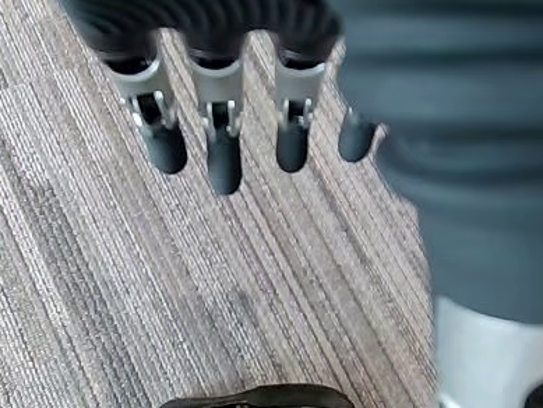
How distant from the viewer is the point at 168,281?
397mm

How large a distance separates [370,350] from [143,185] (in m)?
0.281

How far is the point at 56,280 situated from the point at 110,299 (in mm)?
52

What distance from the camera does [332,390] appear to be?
377 mm

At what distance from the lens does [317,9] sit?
0.067m

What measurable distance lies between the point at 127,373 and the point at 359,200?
0.293 metres

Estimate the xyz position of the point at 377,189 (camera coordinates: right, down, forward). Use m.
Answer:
(0.118, -0.015, 0.474)

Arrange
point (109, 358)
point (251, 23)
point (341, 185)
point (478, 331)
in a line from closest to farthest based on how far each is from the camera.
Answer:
1. point (478, 331)
2. point (251, 23)
3. point (109, 358)
4. point (341, 185)

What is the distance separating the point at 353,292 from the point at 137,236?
0.734ft

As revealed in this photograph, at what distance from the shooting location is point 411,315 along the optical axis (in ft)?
1.397

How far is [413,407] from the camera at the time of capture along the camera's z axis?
0.391 meters

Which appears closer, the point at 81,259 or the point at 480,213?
the point at 480,213

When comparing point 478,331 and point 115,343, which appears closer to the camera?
point 478,331

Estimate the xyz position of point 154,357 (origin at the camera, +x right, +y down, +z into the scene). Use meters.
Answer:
(-0.108, 0.141, 0.372)

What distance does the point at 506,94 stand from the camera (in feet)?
0.141

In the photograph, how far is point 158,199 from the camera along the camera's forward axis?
1.389ft

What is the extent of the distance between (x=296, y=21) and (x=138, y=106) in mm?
92

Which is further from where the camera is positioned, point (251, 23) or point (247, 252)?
point (247, 252)

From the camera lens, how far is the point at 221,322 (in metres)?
0.392

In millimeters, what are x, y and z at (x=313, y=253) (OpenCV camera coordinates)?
(44, 52, 432)

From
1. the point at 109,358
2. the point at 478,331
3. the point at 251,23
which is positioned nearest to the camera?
the point at 478,331

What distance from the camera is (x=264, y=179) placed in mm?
453

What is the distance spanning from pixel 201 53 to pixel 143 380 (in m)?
0.331
